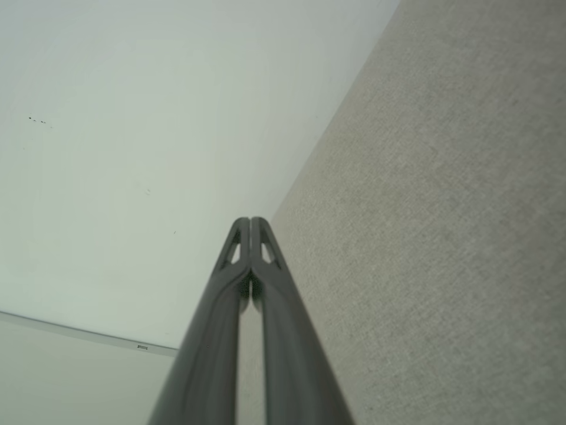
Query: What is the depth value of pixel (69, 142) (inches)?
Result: 22.6 in.
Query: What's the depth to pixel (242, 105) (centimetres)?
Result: 56.8 cm.
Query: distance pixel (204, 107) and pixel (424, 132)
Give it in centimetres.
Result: 45.4 cm.
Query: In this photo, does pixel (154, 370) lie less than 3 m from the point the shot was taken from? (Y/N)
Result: Y.
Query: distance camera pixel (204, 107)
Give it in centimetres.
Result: 56.2 cm.
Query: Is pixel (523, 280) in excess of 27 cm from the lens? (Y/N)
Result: N.
